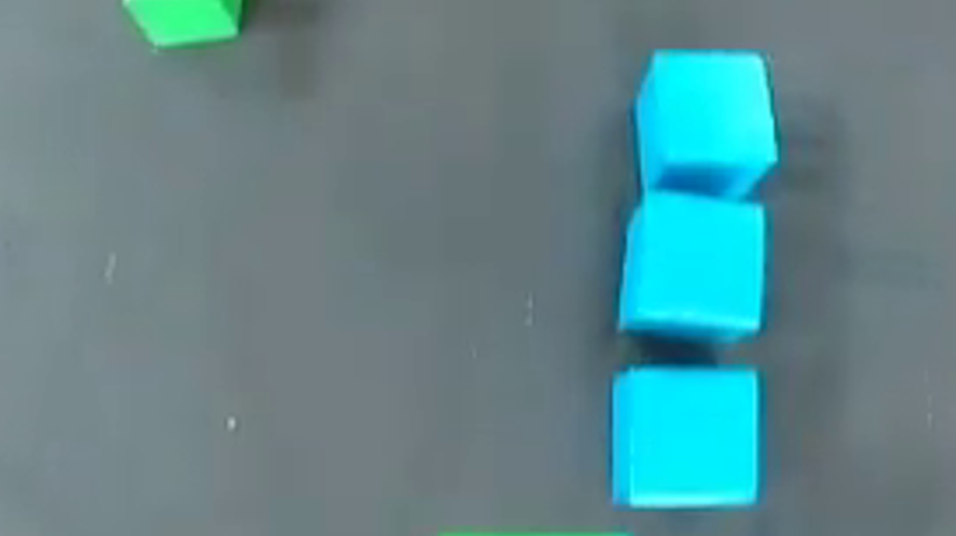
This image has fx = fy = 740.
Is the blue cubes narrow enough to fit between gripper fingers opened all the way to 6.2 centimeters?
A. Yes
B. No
A.

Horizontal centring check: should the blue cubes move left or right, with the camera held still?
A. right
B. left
B.

